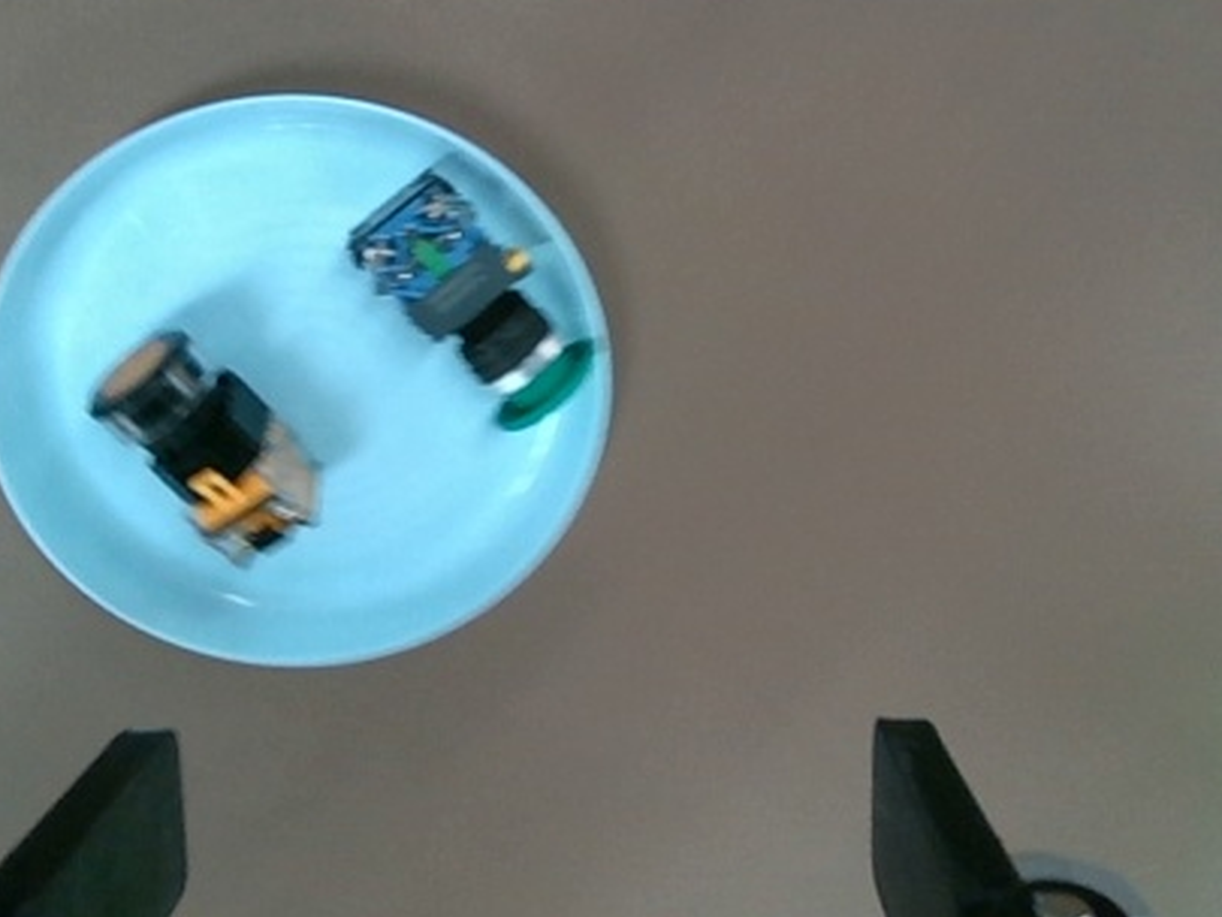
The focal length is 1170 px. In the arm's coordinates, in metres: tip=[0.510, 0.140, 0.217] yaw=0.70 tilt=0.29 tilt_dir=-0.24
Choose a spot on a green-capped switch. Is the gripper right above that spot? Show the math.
Green-capped switch: at (466, 297)
Going straight down, the gripper lands at: (457, 319)
Offset right in the picture ≈ 0.003 m
Offset up in the picture ≈ 0.007 m
Picture right, in the arm's axes = (cos(yaw), sin(yaw)) = (cos(0.70), sin(0.70)) = (0.765, 0.644)
Picture up, in the arm's axes = (-sin(yaw), cos(yaw)) = (-0.644, 0.765)
Move = offset right * picture right + offset up * picture up = 0.003 * (0.765, 0.644) + 0.007 * (-0.644, 0.765) = (-0.002, 0.007) m
Target = tip + move = (0.510, 0.140) + (-0.002, 0.007) = (0.508, 0.147) m
Length of the move = sqrt((-0.002)^2 + 0.007^2) = 0.007 m
Lined up (within 0.02 m)? 0.007 < 0.02, so yes
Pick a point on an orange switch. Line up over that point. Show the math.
Orange switch: at (203, 444)
Going straight down, the gripper lands at: (457, 319)
Offset right in the picture ≈ -0.074 m
Offset up in the picture ≈ -0.029 m
Picture right, in the arm's axes = (cos(yaw), sin(yaw)) = (cos(0.70), sin(0.70)) = (0.765, 0.644)
Picture up, in the arm's axes = (-sin(yaw), cos(yaw)) = (-0.644, 0.765)
Move = offset right * picture right + offset up * picture up = -0.074 * (0.765, 0.644) + (-0.029) * (-0.644, 0.765) = (-0.038, -0.070) m
Target = tip + move = (0.510, 0.140) + (-0.038, -0.070) = (0.472, 0.070) m
Length of the move = sqrt((-0.038)^2 + (-0.070)^2) = 0.080 m
Lined up already (within 0.02 m)? 0.080 >= 0.02, so no
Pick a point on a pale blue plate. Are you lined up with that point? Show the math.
Pale blue plate: at (291, 375)
Going straight down, the gripper lands at: (457, 319)
Offset right in the picture ≈ -0.051 m
Offset up in the picture ≈ -0.024 m
Picture right, in the arm's axes = (cos(yaw), sin(yaw)) = (cos(0.70), sin(0.70)) = (0.765, 0.644)
Picture up, in the arm's axes = (-sin(yaw), cos(yaw)) = (-0.644, 0.765)
Move = offset right * picture right + offset up * picture up = -0.051 * (0.765, 0.644) + (-0.024) * (-0.644, 0.765) = (-0.024, -0.051) m
Target = tip + move = (0.510, 0.140) + (-0.024, -0.051) = (0.486, 0.089) m
Length of the move = sqrt((-0.024)^2 + (-0.051)^2) = 0.056 m
Lined up (within 0.02 m)? 0.056 >= 0.02, so no
